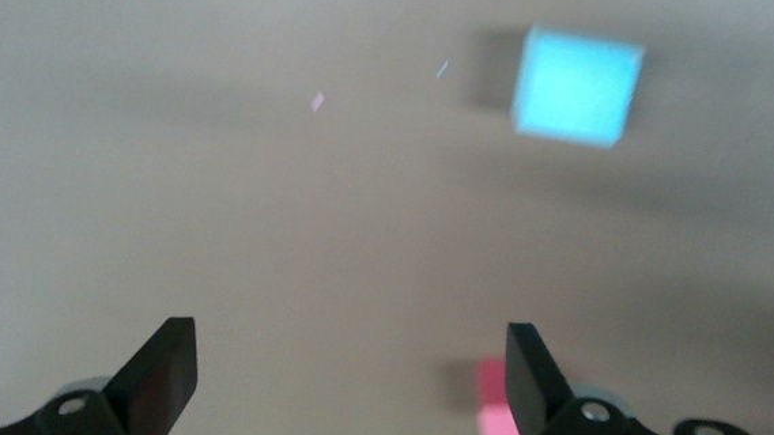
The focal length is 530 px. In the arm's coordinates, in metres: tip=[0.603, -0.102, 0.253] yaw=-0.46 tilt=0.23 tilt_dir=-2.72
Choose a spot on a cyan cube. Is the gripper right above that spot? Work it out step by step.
Cyan cube: at (576, 82)
Going straight down, the gripper lands at: (420, 141)
Gap right in the image ≈ 0.102 m
Gap up in the image ≈ 0.056 m
Image right, in the arm's axes = (cos(yaw), sin(yaw)) = (cos(-0.46), sin(-0.46)) = (0.896, -0.444)
Image up, in the arm's axes = (-sin(yaw), cos(yaw)) = (0.444, 0.896)
Move = gap right * image right + gap up * image up = 0.102 * (0.896, -0.444) + 0.056 * (0.444, 0.896) = (0.116, 0.005) m
Target = tip + move = (0.603, -0.102) + (0.116, 0.005) = (0.719, -0.097) m
Distance to move = sqrt(0.116^2 + 0.005^2) = 0.116 m
Lined up (within 0.02 m)? 0.116 >= 0.02, so no
